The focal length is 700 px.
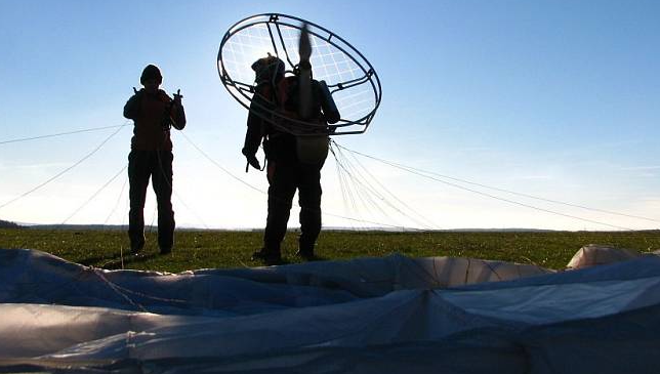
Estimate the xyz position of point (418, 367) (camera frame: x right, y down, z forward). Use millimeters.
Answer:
(261, 532, 2064)

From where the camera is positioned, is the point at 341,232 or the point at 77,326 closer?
the point at 77,326

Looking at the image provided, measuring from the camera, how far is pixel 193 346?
231 cm

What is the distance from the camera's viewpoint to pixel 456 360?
6.81 ft

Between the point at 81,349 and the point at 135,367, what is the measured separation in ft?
1.50

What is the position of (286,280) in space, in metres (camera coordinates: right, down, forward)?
(-0.28, 0.60, 4.49)

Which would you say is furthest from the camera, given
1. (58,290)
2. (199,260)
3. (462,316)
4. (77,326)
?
(199,260)

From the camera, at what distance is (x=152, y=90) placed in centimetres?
881

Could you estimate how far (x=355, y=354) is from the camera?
207 cm

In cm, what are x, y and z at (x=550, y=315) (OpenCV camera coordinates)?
(82, 47, 259)

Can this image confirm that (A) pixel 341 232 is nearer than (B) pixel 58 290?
No

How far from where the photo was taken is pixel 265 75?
7469 millimetres

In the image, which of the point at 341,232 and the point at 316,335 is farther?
the point at 341,232

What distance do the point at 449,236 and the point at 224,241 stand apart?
278 inches

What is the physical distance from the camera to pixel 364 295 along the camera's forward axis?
4411 mm

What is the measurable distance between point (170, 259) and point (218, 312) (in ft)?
13.4

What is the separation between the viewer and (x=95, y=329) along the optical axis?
2927 millimetres

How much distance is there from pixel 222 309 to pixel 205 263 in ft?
11.1

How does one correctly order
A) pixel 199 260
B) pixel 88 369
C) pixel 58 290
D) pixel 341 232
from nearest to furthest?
1. pixel 88 369
2. pixel 58 290
3. pixel 199 260
4. pixel 341 232

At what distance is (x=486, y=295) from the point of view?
3.14 meters

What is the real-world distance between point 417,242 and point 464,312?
10079mm

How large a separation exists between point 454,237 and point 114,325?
13.9 meters

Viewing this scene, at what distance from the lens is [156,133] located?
28.7 feet
